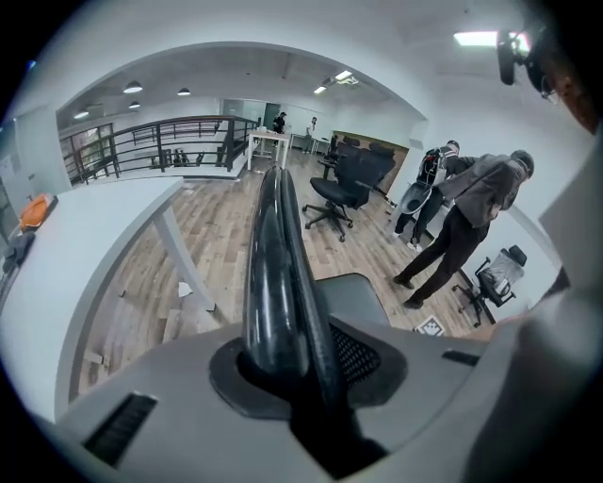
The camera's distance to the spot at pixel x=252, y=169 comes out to two hundred seventy-eight centimetres.
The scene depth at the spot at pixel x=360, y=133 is four hundred nineteen centimetres.
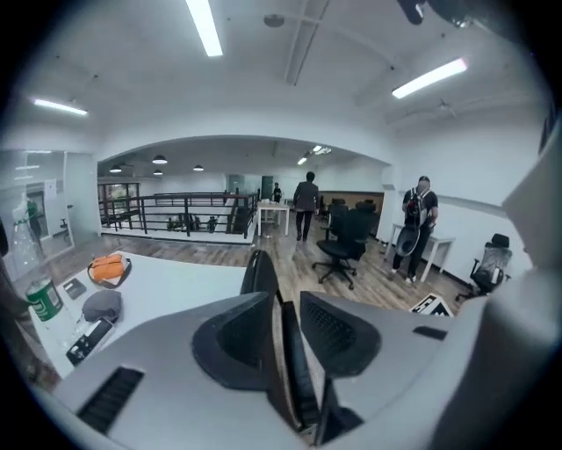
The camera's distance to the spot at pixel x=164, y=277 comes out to forty-three centimetres.
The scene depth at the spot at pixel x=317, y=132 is two hundred thirty-six centimetres.
